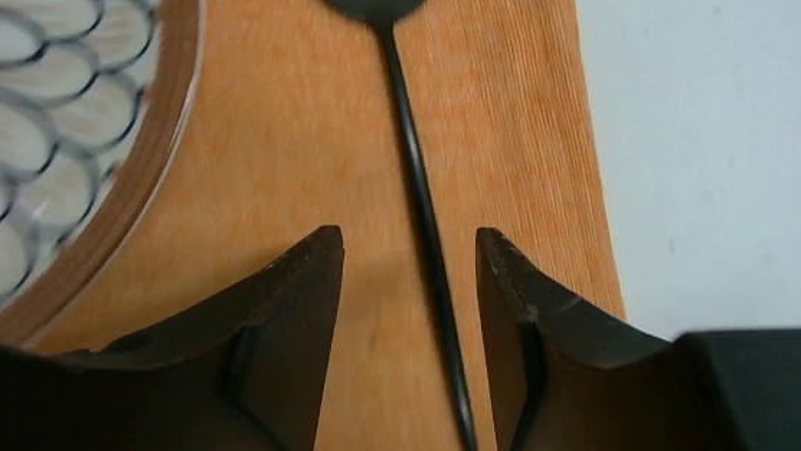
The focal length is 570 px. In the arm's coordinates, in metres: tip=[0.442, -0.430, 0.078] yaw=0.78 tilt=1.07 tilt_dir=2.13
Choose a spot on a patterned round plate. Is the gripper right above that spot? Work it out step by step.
Patterned round plate: pixel (61, 36)
Going straight down, the gripper lands at: (376, 240)
Gap right in the image: about -0.093 m
Gap up in the image: about 0.054 m
Image right, in the arm's axes = (cos(yaw), sin(yaw)) = (cos(0.78), sin(0.78)) = (0.711, 0.703)
Image up, in the arm's axes = (-sin(yaw), cos(yaw)) = (-0.703, 0.711)
Move = gap right * image right + gap up * image up = -0.093 * (0.711, 0.703) + 0.054 * (-0.703, 0.711) = (-0.104, -0.027) m
New position = tip + move = (0.442, -0.430) + (-0.104, -0.027) = (0.338, -0.457) m
Length of the move = sqrt((-0.104)^2 + (-0.027)^2) = 0.107 m
Lined up (within 0.02 m)? 0.107 >= 0.02, so no
